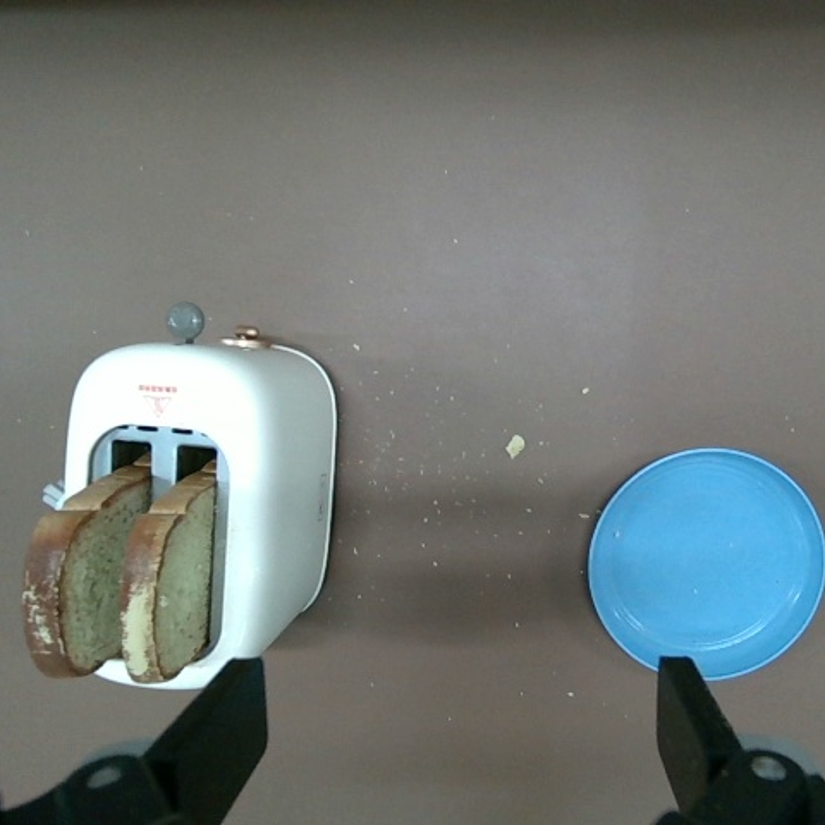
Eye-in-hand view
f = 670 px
Q: With respect to the gripper's fingertips, which is farther: the toaster at (243, 403) or the blue plate at (708, 559)?
A: blue plate
Q: For reaching the outer slice at (78, 542), does the toaster at (243, 403) go up or down in the picture?
A: down
Q: Which is it for the outer slice at (78, 542) to reach the blue plate at (708, 559): farther from the camera, or closer to it?
A: farther
